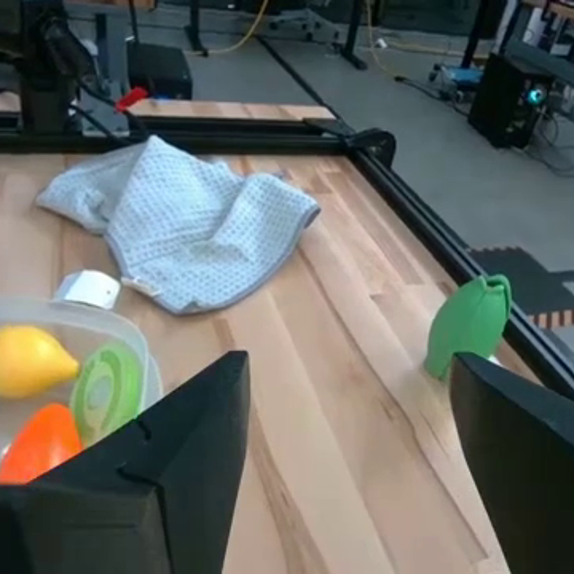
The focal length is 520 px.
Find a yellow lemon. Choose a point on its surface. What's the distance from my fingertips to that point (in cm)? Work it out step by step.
Where the fingertips would meet: at (366, 374), depth ~ 10.9 cm
Yellow lemon: at (18, 361), depth ~ 29.9 cm
Ahead = object depth - fingertip depth = 29.9 - 10.9 = 19.0 cm
Right of the fingertips ~ -18.2 cm
Down from the fingertips ~ 2.5 cm
Straight-line distance = sqrt(ahead**2 + right**2 + down**2) = sqrt(19.0**2 + (-18.2)**2 + 2.5**2) = 26.4 cm
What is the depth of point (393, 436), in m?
0.354
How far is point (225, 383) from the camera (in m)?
0.088
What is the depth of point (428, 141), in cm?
337.8
